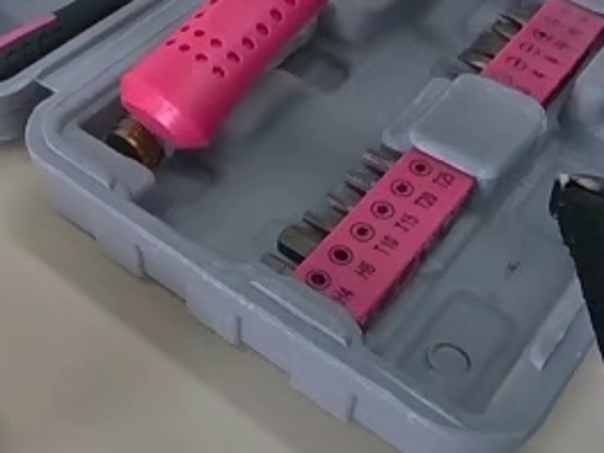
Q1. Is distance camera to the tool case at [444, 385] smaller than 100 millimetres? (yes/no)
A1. no

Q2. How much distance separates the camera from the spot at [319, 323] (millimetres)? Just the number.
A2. 167

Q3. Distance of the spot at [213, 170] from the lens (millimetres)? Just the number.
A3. 210

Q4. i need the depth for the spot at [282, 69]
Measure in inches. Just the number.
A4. 9.2

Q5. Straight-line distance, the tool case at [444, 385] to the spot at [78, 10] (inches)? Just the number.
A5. 5.1

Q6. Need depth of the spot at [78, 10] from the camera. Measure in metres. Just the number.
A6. 0.224

